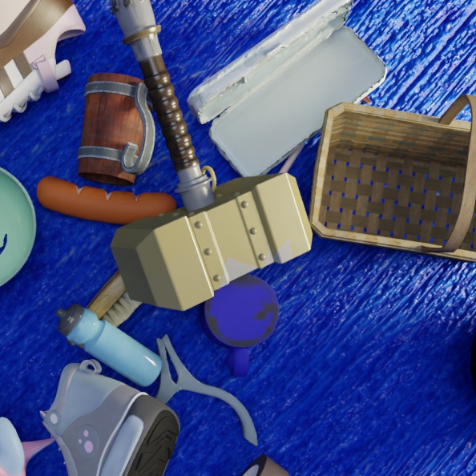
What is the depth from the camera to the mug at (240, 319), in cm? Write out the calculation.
Edge pixels: (205, 301), (247, 373)
Physical size parallel to the image plane ~ 9.2 cm
Size in pixels = sqrt((247 - 205)**2 + (373 - 301)**2) = 83 px
Focal length ~ 740 px
Distance from the camera = focal length * physical size / size in pixels = 740 * 9.2 / 83 = 82.0 cm
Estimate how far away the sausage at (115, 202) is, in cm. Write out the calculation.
Edge pixels: (36, 187), (176, 209)
Physical size parallel to the image plane ~ 16.4 cm
Size in pixels = sqrt((176 - 36)**2 + (209 - 187)**2) = 142 px
Distance from the camera = focal length * physical size / size in pixels = 740 * 16.4 / 142 = 85.5 cm
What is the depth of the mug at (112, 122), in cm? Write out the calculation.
Edge pixels: (116, 73), (116, 185)
Physical size parallel to the image plane ~ 12.6 cm
Size in pixels = 185 - 73 = 112 px
Distance from the camera = focal length * physical size / size in pixels = 740 * 12.6 / 112 = 83.2 cm
